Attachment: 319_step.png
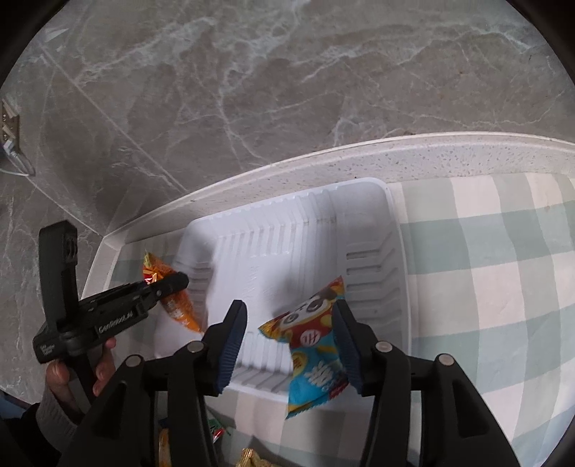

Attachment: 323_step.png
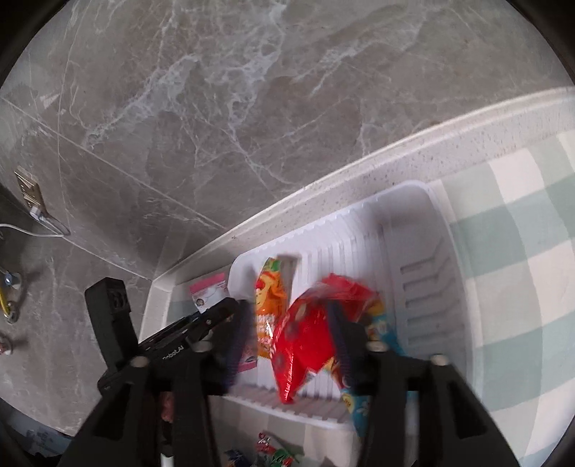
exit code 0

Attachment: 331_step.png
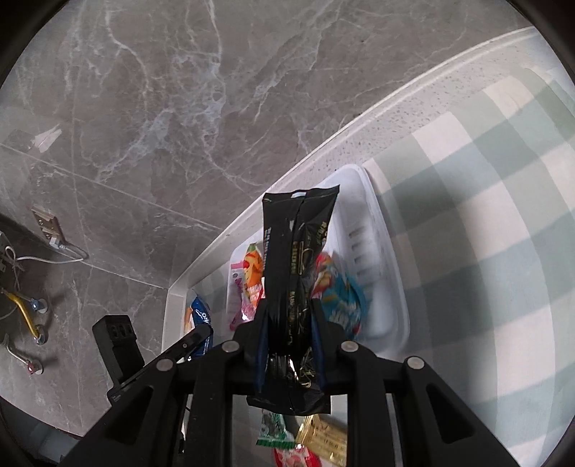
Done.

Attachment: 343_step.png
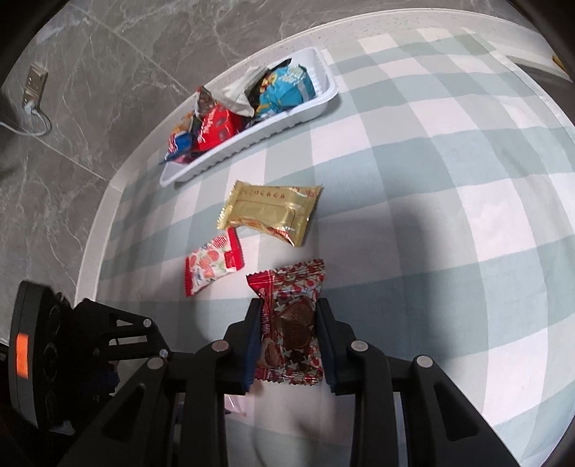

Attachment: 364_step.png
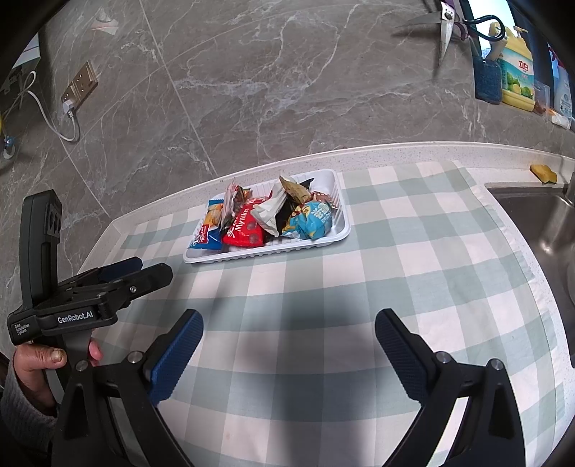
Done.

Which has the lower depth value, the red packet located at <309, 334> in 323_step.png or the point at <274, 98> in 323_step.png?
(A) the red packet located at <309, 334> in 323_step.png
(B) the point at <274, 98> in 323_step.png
B

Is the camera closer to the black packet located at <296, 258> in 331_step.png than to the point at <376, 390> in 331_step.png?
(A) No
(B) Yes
A

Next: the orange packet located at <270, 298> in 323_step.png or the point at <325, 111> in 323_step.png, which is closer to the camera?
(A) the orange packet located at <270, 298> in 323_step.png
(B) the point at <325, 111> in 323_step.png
B

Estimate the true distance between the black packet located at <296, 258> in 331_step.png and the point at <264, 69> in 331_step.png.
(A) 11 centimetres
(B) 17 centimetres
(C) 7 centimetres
B

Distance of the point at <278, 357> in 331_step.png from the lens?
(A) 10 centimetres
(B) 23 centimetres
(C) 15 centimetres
A

